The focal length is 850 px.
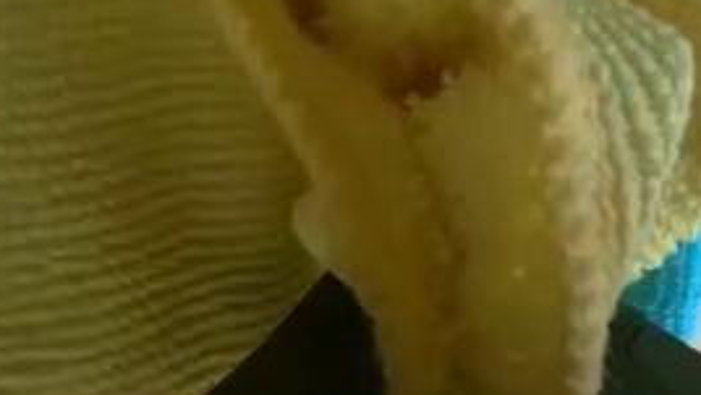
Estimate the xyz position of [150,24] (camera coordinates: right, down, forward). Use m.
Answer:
(-0.027, -0.023, 0.114)

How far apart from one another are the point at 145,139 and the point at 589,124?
68mm

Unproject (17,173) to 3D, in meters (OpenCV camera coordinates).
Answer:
(-0.047, -0.004, 0.122)

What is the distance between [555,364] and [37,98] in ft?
0.267

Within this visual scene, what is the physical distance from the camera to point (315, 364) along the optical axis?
0.068 metres

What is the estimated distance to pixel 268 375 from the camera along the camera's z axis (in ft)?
0.219

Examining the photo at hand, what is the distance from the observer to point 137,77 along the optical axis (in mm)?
118

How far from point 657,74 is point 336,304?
0.038 meters

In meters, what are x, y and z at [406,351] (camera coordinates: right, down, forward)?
(0.005, 0.013, 0.075)

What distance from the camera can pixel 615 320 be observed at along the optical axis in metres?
0.076

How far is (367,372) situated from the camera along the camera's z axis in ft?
0.220

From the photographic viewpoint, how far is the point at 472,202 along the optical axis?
3.19 inches

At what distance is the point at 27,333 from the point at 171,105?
1.59 inches

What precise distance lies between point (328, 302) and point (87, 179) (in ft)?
0.188

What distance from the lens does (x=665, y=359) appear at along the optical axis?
0.070 m

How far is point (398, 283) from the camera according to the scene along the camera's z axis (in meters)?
0.082

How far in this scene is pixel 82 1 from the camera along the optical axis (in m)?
0.115
